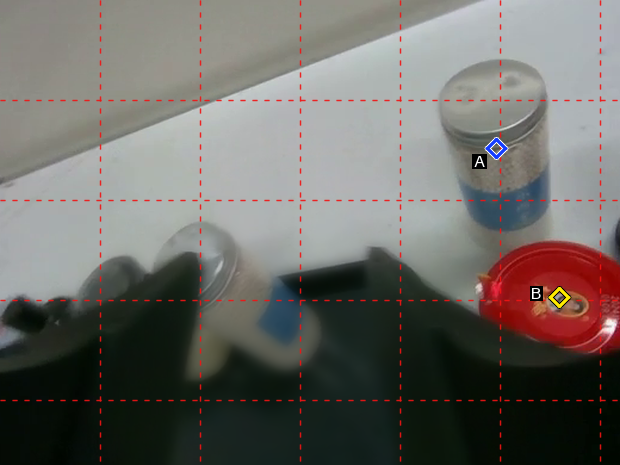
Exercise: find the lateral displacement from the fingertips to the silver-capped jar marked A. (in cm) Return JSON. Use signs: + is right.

{"right_cm": 11.7}

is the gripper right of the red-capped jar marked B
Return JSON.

{"answer": false}

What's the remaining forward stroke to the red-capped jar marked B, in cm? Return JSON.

{"answer_cm": 1.7}

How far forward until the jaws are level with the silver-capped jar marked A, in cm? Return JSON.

{"answer_cm": 11.0}

